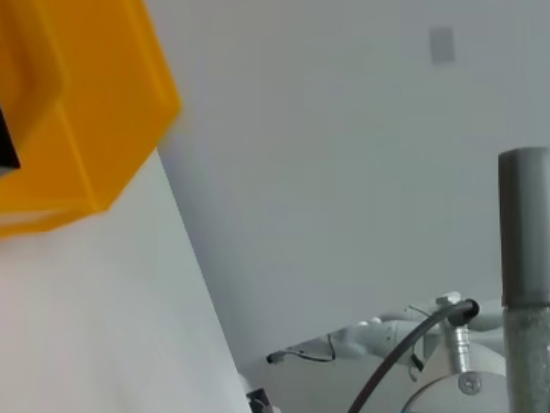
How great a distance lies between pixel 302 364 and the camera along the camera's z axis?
2.466 meters

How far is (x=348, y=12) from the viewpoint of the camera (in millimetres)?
799

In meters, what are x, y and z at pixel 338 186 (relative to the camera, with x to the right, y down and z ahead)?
(0.057, -0.018, 0.817)

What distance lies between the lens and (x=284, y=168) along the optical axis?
0.824 meters

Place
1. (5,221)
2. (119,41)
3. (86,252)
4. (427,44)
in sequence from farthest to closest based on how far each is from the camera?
(427,44) → (86,252) → (119,41) → (5,221)

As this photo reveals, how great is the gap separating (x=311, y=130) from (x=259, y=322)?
181 mm

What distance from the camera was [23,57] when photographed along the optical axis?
0.357 metres

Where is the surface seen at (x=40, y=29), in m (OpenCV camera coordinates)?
(-0.088, -0.067, 0.354)

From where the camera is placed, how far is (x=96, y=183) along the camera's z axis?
491mm

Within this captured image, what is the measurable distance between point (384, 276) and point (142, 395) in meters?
0.289

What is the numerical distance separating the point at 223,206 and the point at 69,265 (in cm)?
27.5

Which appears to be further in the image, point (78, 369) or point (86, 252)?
point (86, 252)

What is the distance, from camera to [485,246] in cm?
80.2

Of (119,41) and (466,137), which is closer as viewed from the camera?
(119,41)

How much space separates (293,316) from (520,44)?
12.11 inches

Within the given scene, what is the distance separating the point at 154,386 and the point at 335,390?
1889 millimetres

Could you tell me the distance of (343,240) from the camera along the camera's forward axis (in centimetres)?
82.2

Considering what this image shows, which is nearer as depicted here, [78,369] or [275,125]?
[78,369]

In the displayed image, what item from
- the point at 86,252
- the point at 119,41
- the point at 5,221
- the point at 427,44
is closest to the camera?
the point at 5,221

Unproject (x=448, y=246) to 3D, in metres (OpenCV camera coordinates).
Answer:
(0.152, 0.035, 0.807)

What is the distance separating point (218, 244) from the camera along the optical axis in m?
0.841

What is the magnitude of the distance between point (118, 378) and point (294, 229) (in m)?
0.285

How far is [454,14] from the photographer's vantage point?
784mm
